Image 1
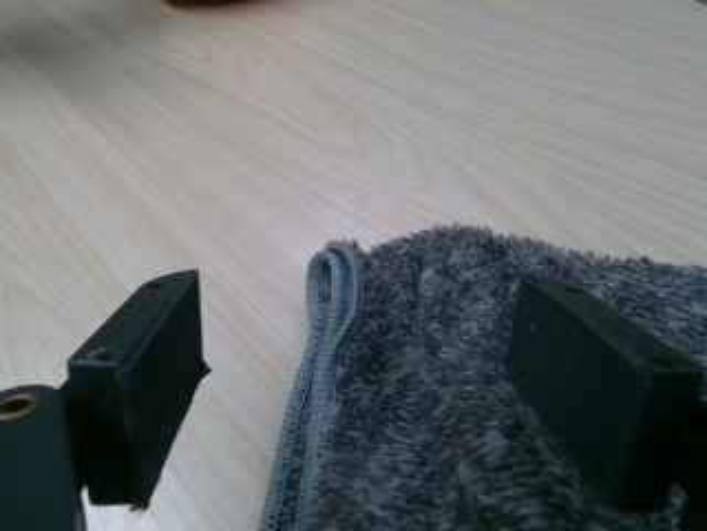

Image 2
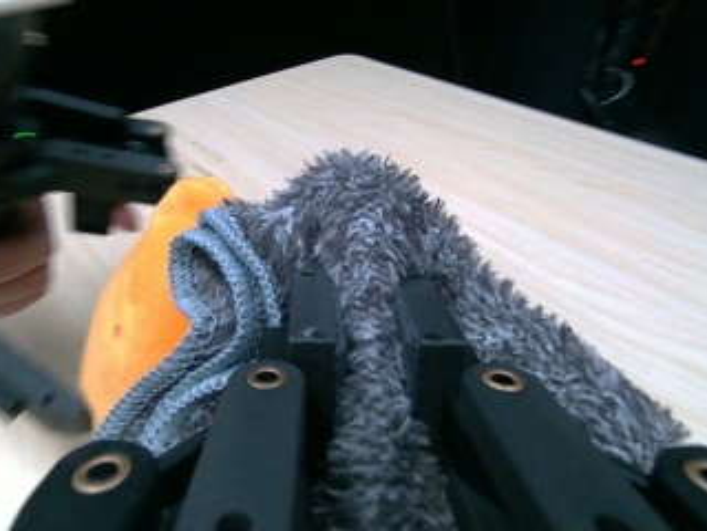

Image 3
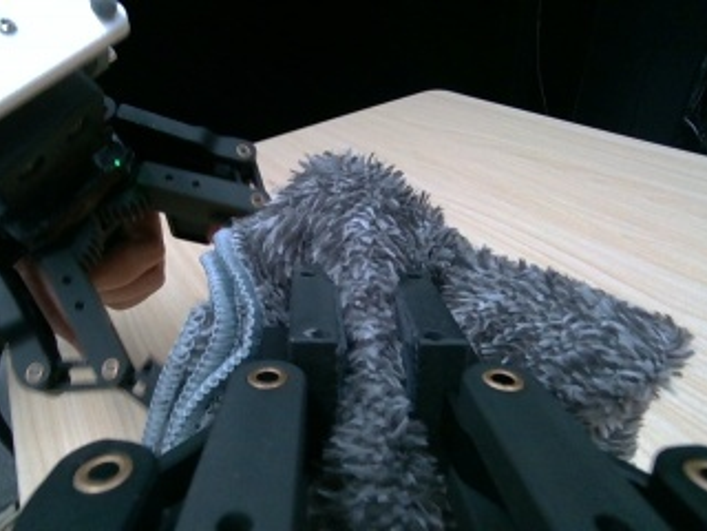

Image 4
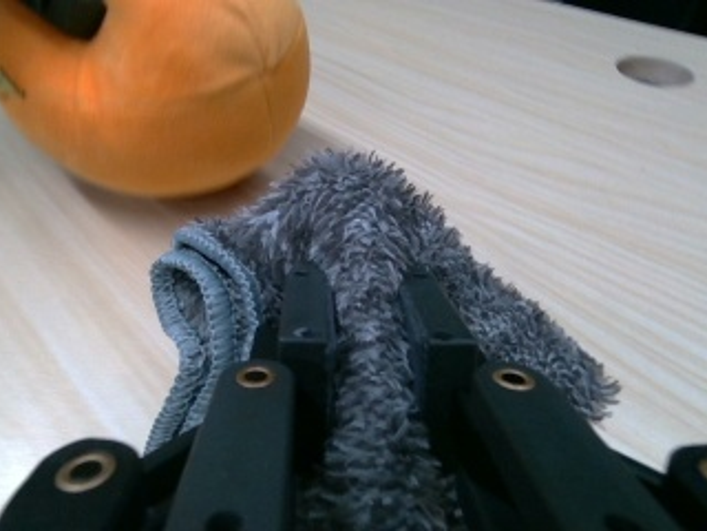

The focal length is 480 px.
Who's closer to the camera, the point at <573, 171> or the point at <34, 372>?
The point at <34, 372>
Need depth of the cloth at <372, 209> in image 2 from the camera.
Approx. 11.4 centimeters
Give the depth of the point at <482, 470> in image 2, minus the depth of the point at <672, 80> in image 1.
-21.0 centimeters
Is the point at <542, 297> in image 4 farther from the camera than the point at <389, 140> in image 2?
No
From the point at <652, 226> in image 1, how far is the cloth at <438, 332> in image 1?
Approx. 11.6 centimeters
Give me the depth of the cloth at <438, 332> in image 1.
Approx. 14.7 centimeters
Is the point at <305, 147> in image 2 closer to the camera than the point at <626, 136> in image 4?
No
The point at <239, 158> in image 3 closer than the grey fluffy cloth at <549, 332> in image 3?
No
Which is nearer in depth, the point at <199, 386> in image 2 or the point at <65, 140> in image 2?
The point at <199, 386> in image 2
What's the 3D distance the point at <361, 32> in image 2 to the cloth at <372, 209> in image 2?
Approx. 124.4 centimeters
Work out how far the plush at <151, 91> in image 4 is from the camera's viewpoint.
Approx. 18.7 centimeters
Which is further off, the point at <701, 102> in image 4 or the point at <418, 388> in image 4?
The point at <701, 102> in image 4
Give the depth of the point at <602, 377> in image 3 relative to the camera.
Approx. 9.3 centimeters
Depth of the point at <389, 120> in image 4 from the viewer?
Approx. 30.4 centimeters
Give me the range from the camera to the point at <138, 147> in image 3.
Approx. 17.6 centimeters
